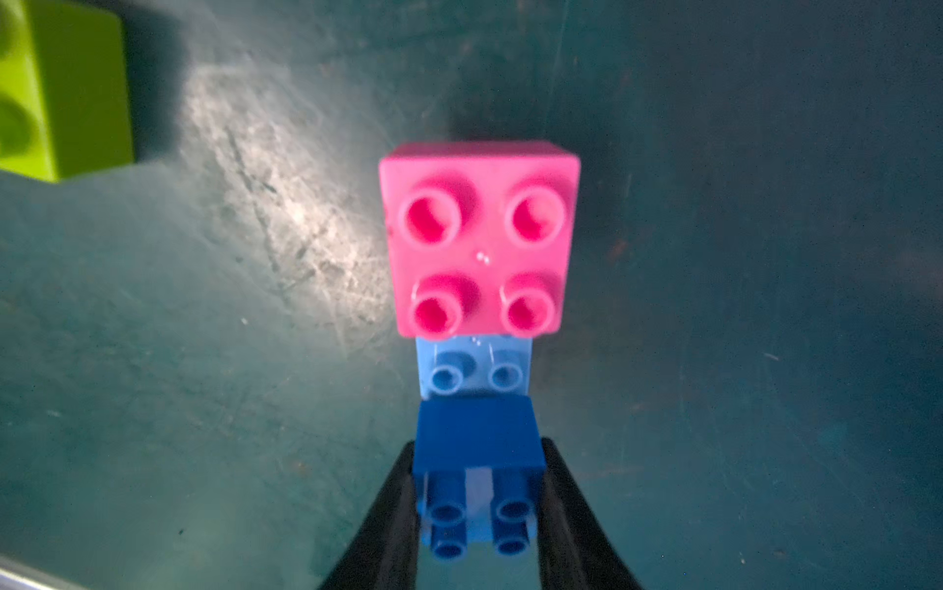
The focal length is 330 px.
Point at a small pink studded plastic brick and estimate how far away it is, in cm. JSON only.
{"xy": [479, 201], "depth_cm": 5.9}
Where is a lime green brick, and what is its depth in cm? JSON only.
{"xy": [83, 138], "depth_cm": 7.1}
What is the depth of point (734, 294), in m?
0.113
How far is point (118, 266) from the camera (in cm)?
9.6
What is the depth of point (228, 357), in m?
0.111
